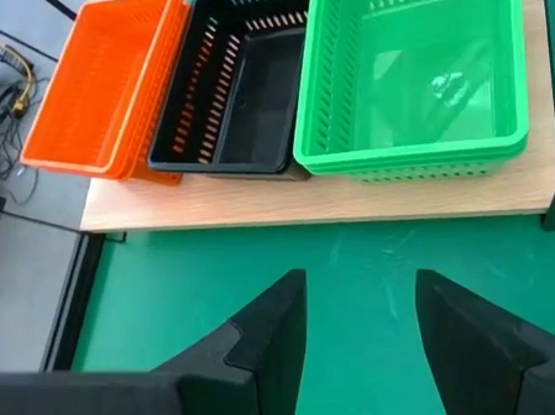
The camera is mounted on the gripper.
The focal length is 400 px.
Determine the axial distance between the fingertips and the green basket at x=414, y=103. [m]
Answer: 0.181 meters
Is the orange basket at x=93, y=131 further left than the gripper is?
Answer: yes
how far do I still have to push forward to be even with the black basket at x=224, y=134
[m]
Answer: 0.240 meters
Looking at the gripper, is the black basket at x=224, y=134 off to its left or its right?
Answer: left
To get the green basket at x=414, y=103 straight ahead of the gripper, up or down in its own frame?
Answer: up
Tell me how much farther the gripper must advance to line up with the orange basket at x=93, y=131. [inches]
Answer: 10.7 inches
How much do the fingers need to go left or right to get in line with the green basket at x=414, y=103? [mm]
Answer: right 47 millimeters
